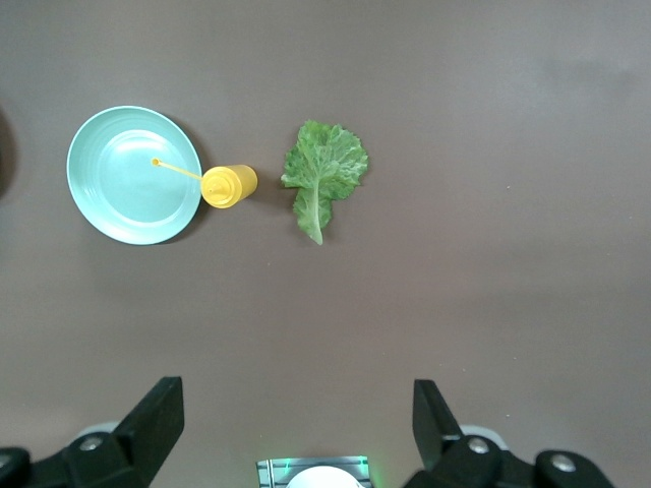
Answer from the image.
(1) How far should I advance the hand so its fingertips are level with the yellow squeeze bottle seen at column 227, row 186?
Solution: 29.3 cm
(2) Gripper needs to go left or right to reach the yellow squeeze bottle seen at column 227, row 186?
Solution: Left
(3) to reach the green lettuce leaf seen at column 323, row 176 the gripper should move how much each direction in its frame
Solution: 0.9 cm to the right, 11.2 cm up and 41.8 cm forward
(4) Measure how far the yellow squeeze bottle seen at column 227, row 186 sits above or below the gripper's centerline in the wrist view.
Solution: 9.3 cm up
